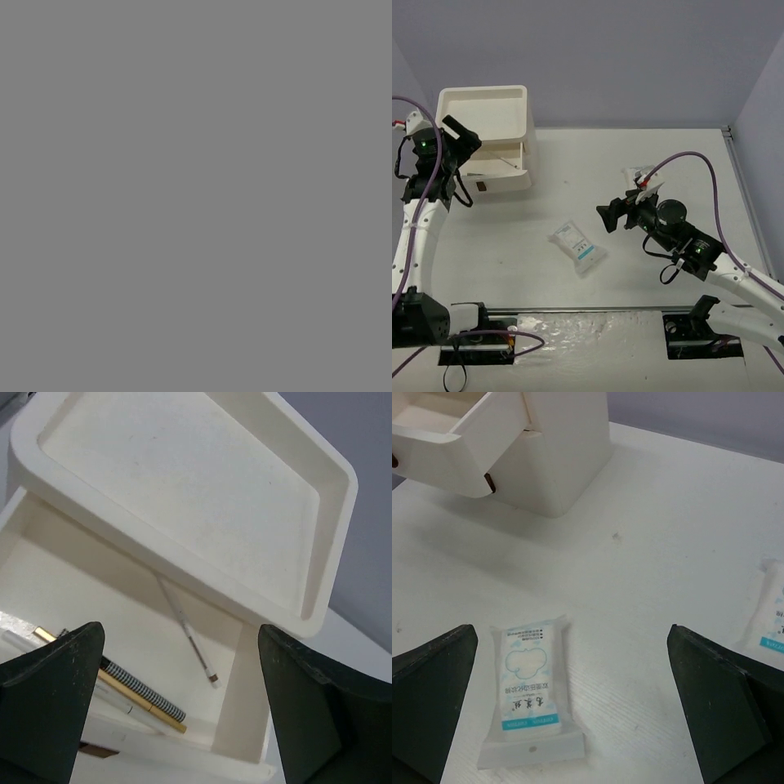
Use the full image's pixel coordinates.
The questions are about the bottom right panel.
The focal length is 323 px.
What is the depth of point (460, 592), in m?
0.491
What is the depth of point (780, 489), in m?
0.488
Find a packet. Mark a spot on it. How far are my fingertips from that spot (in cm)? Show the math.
Where the fingertips would meet: pixel (569, 631), depth ≈ 14.9 cm
Packet: pixel (527, 686), depth ≈ 35.2 cm
Forward = object depth − fingertip depth = 35.2 − 14.9 = 20.3 cm
Right of the fingertips ≈ -4.6 cm
Down from the fingertips ≈ 8.8 cm
Total distance = √(forward² + right² + down²) = √(20.3² + (-4.6)² + 8.8²) = 22.6 cm
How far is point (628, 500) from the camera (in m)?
0.532
